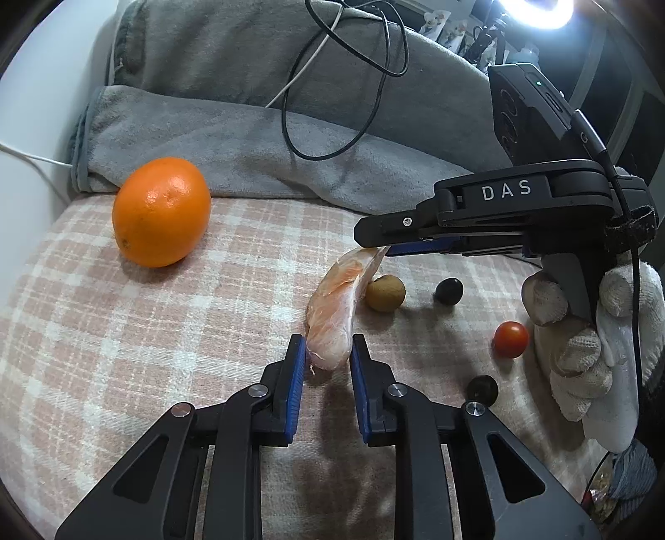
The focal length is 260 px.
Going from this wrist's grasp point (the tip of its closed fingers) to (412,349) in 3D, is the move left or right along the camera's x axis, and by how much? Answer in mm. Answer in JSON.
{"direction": "right", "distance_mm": 56}

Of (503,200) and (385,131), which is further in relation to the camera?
(385,131)

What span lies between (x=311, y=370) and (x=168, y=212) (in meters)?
0.111

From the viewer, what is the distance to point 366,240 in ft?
0.489

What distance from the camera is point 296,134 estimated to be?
7.86 inches

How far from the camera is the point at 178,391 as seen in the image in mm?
97

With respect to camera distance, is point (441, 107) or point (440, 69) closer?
point (440, 69)

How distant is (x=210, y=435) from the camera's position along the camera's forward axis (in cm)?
6.0

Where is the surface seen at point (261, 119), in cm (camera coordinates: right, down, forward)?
(-5.9, -14.0, 19.3)

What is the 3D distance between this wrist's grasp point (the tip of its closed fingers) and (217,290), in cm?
7.1

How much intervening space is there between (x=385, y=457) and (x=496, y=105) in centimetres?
21.8

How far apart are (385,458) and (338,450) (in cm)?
2.6

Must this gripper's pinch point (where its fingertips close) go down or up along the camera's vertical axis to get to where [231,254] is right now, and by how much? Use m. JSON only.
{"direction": "up", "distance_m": 0.049}

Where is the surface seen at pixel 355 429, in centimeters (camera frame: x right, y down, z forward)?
(1.4, 7.8, 11.3)

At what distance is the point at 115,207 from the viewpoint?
99mm

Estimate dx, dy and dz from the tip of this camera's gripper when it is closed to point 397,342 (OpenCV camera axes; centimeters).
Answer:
(4.5, 0.8, 2.8)

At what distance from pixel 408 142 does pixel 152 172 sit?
0.248 metres

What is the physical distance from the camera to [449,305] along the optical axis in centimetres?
19.8

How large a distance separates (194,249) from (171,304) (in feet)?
0.152

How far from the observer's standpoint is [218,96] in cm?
18.7

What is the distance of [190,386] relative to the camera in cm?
10.1

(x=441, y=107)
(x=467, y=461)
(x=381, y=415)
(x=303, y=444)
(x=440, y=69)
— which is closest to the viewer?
(x=467, y=461)

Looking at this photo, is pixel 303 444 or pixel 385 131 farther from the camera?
pixel 385 131

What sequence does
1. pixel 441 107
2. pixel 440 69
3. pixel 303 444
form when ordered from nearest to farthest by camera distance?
pixel 303 444, pixel 440 69, pixel 441 107

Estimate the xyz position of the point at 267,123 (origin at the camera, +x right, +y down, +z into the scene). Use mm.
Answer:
(-54, -136, 194)

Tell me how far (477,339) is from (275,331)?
0.529 feet

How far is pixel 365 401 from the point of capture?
73mm
